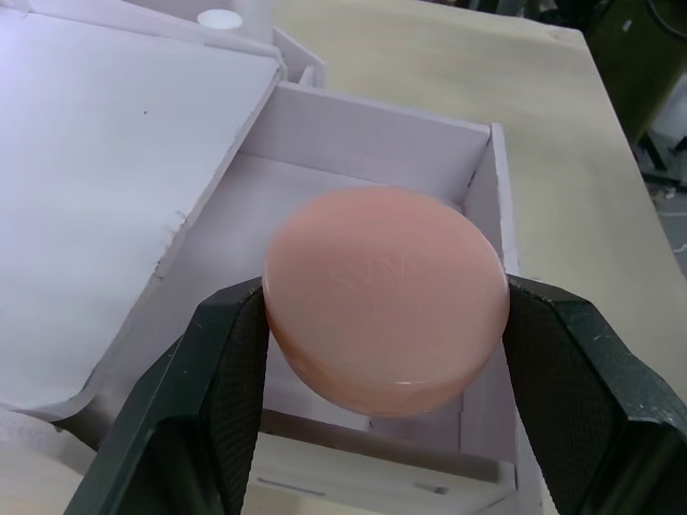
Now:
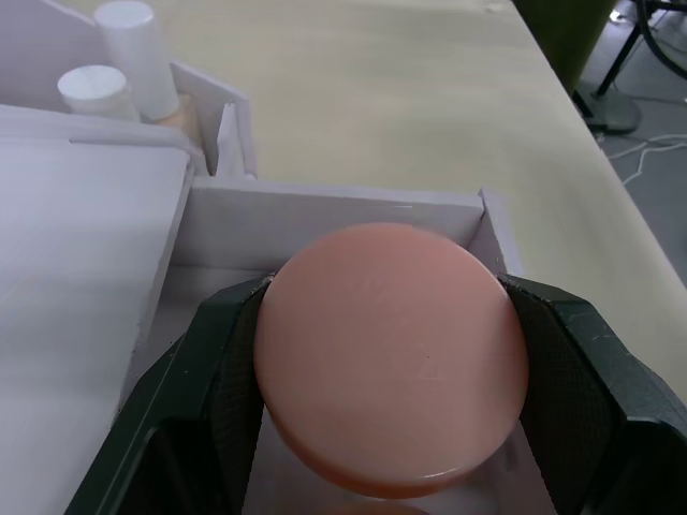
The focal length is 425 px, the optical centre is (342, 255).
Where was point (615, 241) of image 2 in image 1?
[629, 241]
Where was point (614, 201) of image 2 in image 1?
[638, 210]
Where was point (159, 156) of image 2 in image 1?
[262, 65]
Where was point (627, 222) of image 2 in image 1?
[645, 228]
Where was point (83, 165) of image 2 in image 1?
[211, 61]
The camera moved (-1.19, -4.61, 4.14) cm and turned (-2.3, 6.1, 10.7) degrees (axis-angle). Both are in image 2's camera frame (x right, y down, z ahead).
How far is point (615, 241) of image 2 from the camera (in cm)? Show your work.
Same point in image 1: (629, 241)
Lens distortion: small
Corrected for the turn = (629, 241) rotated by (2.3, -6.1, -10.7) degrees = (560, 179)
Disparity in y = 179 − 241 = -62 px
Pixels from centre = 179 − 255 = -76 px
Depth = (focal length × move down − pixels from centre × move ahead) ÷ disparity = (425 × (-4.61) − (-76) × 4.14) ÷ (-62) = (-1959.25 − (-314.64)) ÷ (-62) = -1644.61 ÷ (-62) = 26.5 cm
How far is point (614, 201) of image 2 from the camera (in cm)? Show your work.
Same point in image 1: (638, 210)
Lens distortion: small
Corrected for the turn = (638, 210) rotated by (2.3, -6.1, -10.7) degrees = (563, 149)
Disparity in y = 149 − 201 = -52 px
Pixels from centre = 149 − 255 = -106 px
Depth = (focal length × move down − pixels from centre × move ahead) ÷ disparity = (425 × (-4.61) − (-106) × 4.14) ÷ (-52) = (-1959.25 − (-438.84)) ÷ (-52) = -1520.41 ÷ (-52) = 29.2 cm
